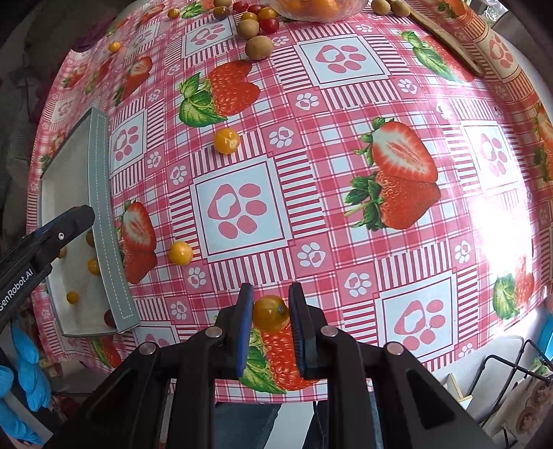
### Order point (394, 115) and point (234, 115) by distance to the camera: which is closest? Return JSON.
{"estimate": "point (394, 115)"}

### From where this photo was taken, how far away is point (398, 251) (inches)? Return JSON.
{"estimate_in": 5.7}

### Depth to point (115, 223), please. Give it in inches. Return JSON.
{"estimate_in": 8.0}

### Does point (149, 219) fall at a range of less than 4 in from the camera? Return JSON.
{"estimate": false}

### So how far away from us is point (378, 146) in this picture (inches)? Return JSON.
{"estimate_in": 5.9}

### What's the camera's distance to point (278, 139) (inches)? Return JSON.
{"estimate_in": 6.6}

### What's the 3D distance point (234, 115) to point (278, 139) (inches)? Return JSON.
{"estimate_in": 2.0}

